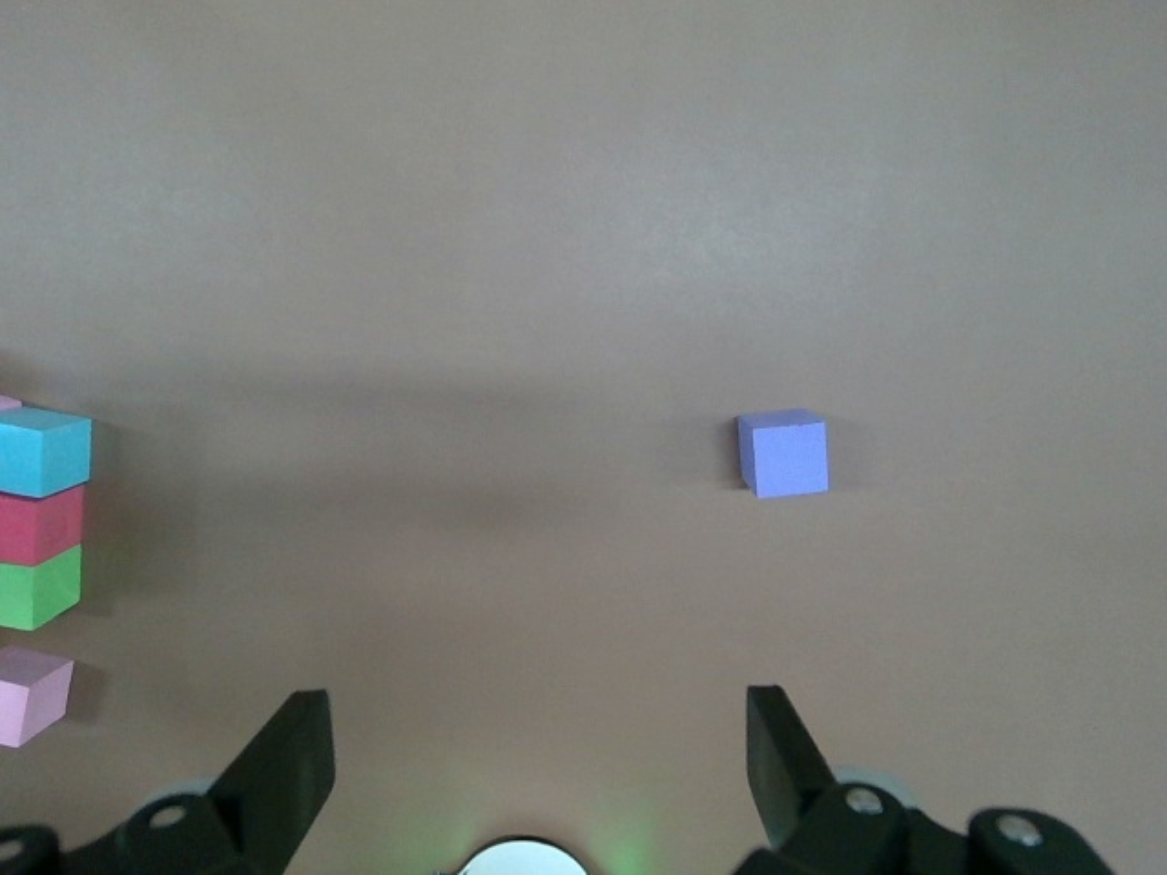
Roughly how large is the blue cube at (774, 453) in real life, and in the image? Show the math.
Physical size ≈ 6.9 cm
Edge pixels: (741, 457), (827, 449)
Size in the image = √((827 - 741)² + (457 - 449)²) = 86 px
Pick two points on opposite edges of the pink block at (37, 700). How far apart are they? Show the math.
Physical size ≈ 7.3 cm
Edge pixels: (37, 653), (37, 733)
Size in the image = 733 - 653 = 80 px
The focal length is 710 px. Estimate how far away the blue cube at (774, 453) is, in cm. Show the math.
Depth = focal length · physical size / size in the image = 710 · 6.9 / 86 = 57.0 cm
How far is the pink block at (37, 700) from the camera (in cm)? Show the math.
Depth = focal length · physical size / size in the image = 710 · 7.3 / 80 = 64.8 cm
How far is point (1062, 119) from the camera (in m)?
0.575
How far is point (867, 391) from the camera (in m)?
0.624
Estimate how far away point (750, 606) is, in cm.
66.7
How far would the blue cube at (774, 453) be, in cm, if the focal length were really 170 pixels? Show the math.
Depth = focal length · physical size / size in the image = 170 · 6.9 / 86 = 13.6 cm
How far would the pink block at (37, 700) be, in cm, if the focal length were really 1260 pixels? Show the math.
Depth = focal length · physical size / size in the image = 1260 · 7.3 / 80 = 115.0 cm
